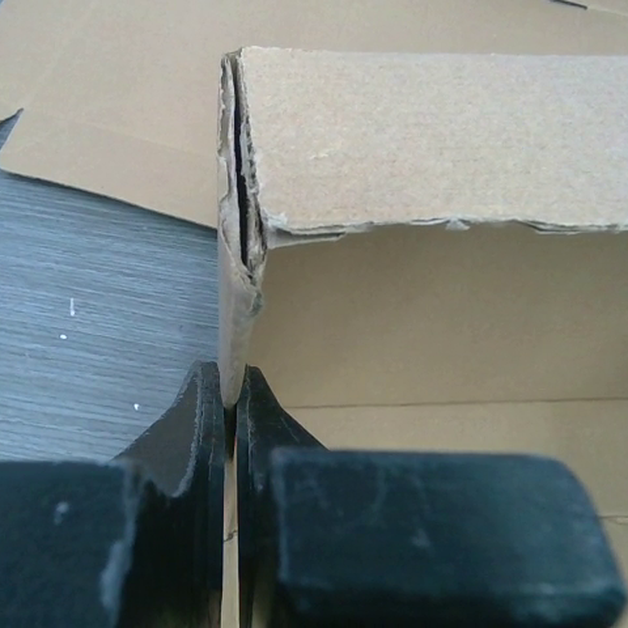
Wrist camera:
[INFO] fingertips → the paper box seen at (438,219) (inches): 3
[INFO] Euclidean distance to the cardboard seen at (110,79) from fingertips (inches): 11
